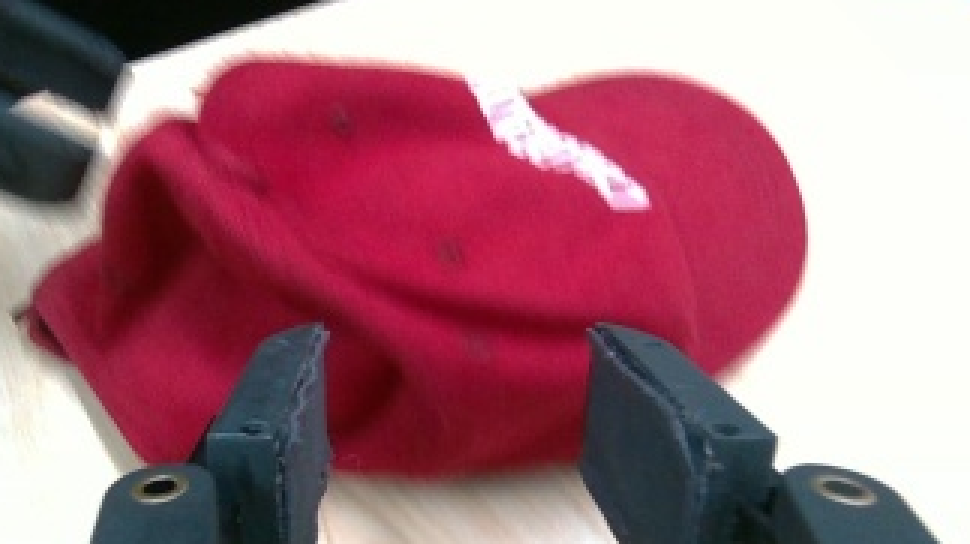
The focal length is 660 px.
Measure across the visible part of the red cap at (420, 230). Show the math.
Actual span ≈ 12.3 cm
Endpoints: (411, 474), (427, 74)
Span in pixels = √((427 - 411)² + (474 - 74)²) = 400 px
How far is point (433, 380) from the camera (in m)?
0.16
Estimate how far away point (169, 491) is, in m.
0.07
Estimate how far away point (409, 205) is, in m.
0.18
